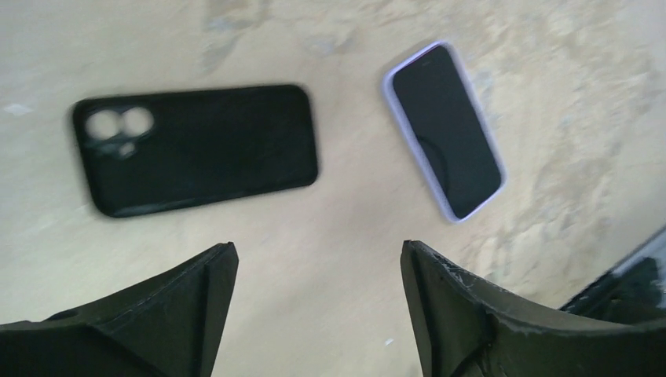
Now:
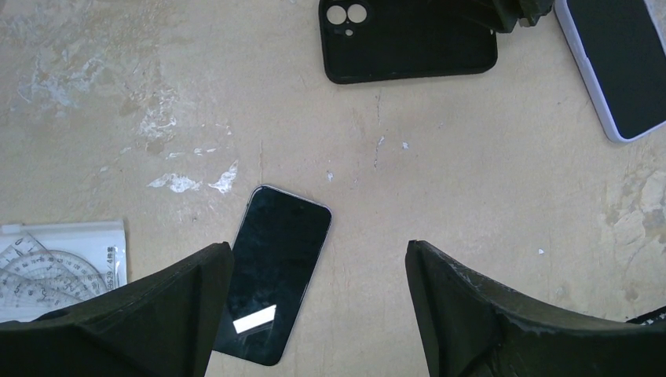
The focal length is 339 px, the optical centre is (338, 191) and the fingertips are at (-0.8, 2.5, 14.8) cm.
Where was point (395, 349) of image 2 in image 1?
out of view
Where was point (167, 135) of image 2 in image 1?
out of view
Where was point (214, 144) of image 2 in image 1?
out of view
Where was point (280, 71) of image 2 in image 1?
[22, 213]
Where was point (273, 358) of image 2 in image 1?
out of view
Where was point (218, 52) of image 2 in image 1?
out of view
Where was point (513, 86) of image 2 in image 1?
[343, 180]
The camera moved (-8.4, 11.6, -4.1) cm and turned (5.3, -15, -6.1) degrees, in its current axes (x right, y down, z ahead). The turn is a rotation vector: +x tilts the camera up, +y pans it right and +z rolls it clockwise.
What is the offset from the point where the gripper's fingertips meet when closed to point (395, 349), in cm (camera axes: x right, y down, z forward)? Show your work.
Same point in image 1: out of view, so can't triangulate
Depth ≈ 30.2 cm
Right of the camera = (x − centre x) × depth / focal length = (395 − 338) × 30.2 / 339 = 5.1 cm
Down from the camera = (y − centre y) × depth / focal length = (349 − 191) × 30.2 / 339 = 14.1 cm
Offset = (right, down, depth) − fingertips = (5.1, 14.1, 30.2) − (-0.8, 2.5, 14.8) = (5.9, 11.6, 15.4) cm
Between the fingers? no
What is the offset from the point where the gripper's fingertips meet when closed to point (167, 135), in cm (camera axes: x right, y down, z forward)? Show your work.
Same point in image 1: out of view, so can't triangulate
Depth ≈ 27.2 cm
Right of the camera = (x − centre x) × depth / focal length = (167 − 338) × 27.2 / 339 = -13.7 cm
Down from the camera = (y − centre y) × depth / focal length = (135 − 191) × 27.2 / 339 = -4.5 cm
Offset = (right, down, depth) − fingertips = (-13.7, -4.5, 27.2) − (-0.8, 2.5, 14.8) = (-12.9, -7.0, 12.4) cm
Between the fingers? no
